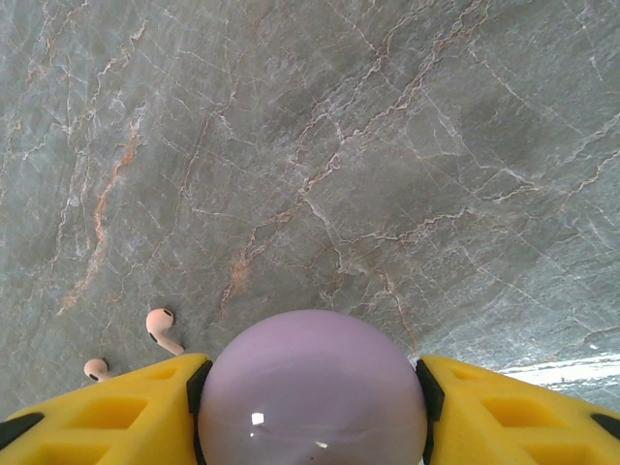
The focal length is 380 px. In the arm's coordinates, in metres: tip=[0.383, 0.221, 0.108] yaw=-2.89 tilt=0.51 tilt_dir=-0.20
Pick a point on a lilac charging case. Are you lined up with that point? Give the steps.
Lilac charging case: pixel (312, 412)
Where the gripper would land: (315, 371)
Error right in the image ≈ 0.007 m
Error up in the image ≈ 0.004 m
Image right, in the arm's axes = (cos(yaw), sin(yaw)) = (cos(-2.89), sin(-2.89)) = (-0.969, -0.249)
Image up, in the arm's axes = (-sin(yaw), cos(yaw)) = (0.249, -0.969)
Move = error right · image right + error up · image up = 0.007 · (-0.969, -0.249) + 0.004 · (0.249, -0.969) = (-0.006, -0.006) m
New position = tip + move = (0.383, 0.221) + (-0.006, -0.006) = (0.377, 0.215) m
Length of the move = √((-0.006)² + (-0.006)²) = 0.008 m
Lined up (within 0.02 m)? 0.008 < 0.02, so yes
